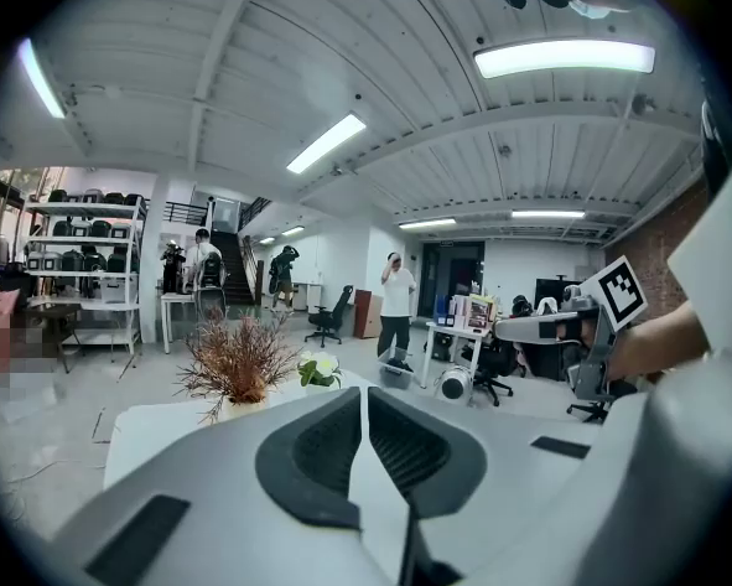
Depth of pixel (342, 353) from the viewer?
2.76m.
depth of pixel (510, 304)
3.68m.
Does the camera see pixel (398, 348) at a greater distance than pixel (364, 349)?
No.
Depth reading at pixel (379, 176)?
2.67m.
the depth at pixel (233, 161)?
2.16m.
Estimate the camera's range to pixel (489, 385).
1.72m.
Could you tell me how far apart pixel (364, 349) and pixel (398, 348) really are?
0.92m.
